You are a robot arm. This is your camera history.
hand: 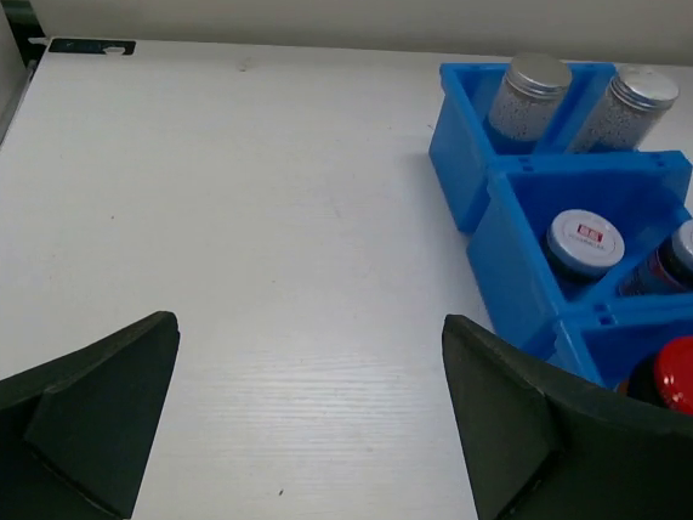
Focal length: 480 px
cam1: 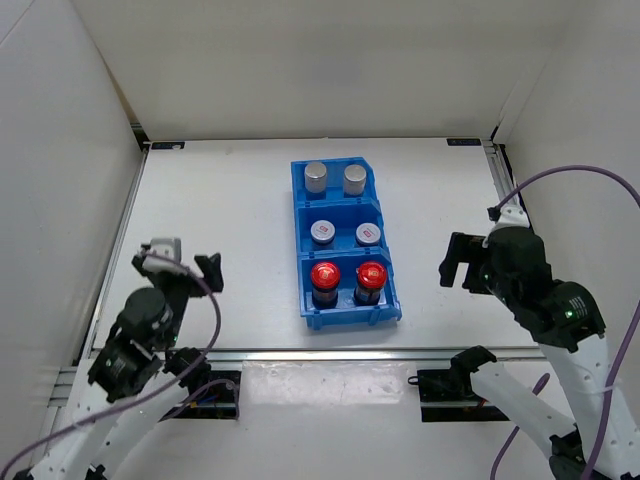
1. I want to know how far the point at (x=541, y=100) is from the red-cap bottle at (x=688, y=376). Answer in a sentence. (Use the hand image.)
It comes to 26.1 cm.
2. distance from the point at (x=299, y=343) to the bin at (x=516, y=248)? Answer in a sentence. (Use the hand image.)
That's roughly 20.3 cm.
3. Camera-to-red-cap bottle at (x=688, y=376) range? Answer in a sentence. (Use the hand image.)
It's 29.6 cm away.
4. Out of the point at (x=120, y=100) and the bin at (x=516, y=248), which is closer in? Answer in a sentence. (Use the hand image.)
The bin at (x=516, y=248) is nearer.
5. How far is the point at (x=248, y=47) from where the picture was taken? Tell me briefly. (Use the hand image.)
Maybe 67.0 cm.
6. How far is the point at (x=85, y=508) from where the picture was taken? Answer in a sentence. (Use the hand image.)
I'd say 9.2 cm.
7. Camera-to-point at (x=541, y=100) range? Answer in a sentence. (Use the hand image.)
It's roughly 44.0 cm from the lens.
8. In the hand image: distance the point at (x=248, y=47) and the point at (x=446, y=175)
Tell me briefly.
~34.7 cm
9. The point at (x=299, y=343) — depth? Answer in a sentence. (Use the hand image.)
The depth is 42.8 cm.
